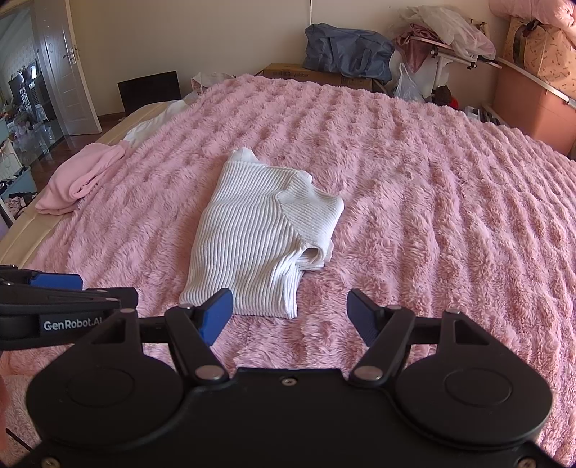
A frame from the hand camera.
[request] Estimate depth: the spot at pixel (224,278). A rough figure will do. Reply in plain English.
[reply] The spot at pixel (224,278) is at a depth of 13 in.
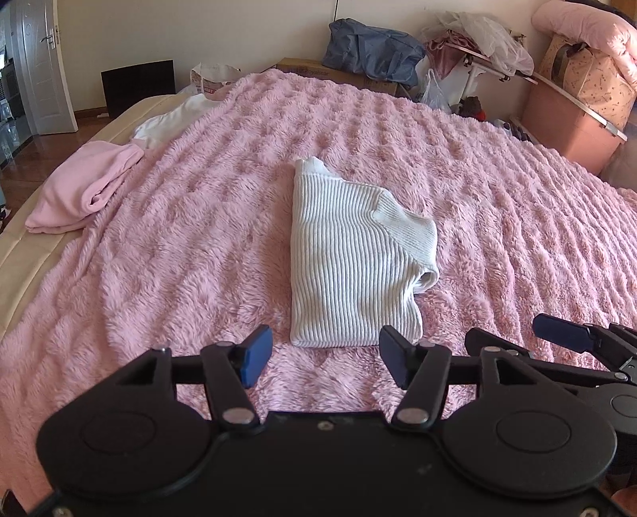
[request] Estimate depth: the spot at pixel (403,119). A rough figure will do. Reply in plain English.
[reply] The spot at pixel (403,119) is at a depth of 31 in.
